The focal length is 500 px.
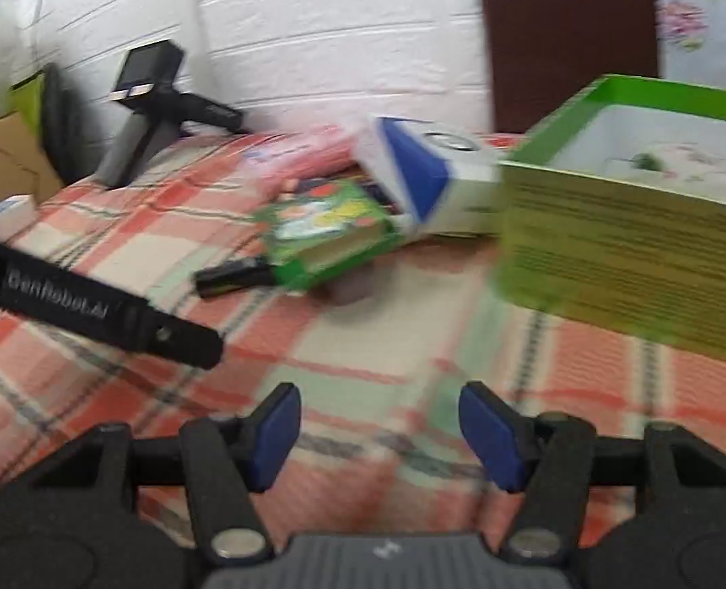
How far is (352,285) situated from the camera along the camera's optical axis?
24.9 cm

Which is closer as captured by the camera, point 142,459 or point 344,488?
point 142,459

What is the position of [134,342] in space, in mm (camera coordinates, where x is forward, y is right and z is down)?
(173, -85, 18)

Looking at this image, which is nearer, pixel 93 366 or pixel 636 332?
pixel 636 332

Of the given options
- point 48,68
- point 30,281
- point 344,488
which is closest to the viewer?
point 30,281

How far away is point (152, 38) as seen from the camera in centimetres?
62.0

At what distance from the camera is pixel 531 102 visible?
44.5 centimetres

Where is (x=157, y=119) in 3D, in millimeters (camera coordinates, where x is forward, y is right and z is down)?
(541, -248, -206)

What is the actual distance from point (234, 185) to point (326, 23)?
234 millimetres

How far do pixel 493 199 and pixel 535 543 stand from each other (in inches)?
8.39

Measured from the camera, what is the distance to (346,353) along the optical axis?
21.8 centimetres

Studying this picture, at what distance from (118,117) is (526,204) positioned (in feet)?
2.50

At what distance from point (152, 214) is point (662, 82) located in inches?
16.49

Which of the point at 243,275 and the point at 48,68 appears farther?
the point at 48,68

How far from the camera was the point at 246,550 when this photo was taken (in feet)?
0.19

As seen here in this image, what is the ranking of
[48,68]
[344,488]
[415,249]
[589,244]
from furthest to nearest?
1. [48,68]
2. [415,249]
3. [589,244]
4. [344,488]

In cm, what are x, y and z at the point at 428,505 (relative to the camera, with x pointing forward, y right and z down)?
(14.5, 2.0, 6.5)

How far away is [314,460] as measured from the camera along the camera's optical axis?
169 mm

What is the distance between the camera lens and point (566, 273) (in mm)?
200

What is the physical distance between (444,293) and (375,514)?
0.407ft

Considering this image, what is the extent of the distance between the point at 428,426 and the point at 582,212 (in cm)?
10.0

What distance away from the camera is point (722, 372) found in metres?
0.16

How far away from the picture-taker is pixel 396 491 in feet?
0.49
